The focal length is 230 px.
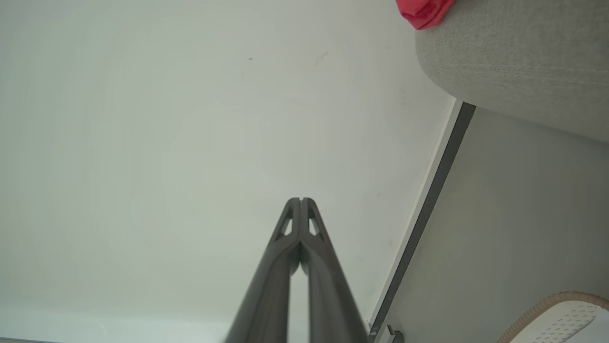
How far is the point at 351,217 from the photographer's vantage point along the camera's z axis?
0.77 meters

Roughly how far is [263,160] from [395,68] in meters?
0.41

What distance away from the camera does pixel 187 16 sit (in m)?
0.49

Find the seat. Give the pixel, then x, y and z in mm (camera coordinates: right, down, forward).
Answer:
(518, 62), at (174, -105, 179)

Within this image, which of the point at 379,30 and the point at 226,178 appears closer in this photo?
the point at 379,30

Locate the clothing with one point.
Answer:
(423, 11)

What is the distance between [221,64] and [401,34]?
16.55 inches

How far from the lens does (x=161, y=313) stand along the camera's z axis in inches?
37.23

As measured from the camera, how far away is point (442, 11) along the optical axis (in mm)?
229

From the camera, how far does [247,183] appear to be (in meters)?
0.69

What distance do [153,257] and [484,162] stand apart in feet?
3.46

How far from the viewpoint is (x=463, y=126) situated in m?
0.63

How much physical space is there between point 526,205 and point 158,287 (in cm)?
114.9

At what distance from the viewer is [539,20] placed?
14.9 centimetres

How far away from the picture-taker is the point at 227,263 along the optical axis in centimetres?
83.9

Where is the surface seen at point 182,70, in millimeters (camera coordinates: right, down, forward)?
(-283, -282, 537)

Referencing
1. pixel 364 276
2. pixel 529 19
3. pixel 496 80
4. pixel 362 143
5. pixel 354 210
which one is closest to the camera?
pixel 529 19

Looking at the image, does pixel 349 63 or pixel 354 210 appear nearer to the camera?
pixel 349 63

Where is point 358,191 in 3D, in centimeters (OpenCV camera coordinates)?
(16.7, 0.2, 72.1)

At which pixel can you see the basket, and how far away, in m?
(551, 305), 0.290 m
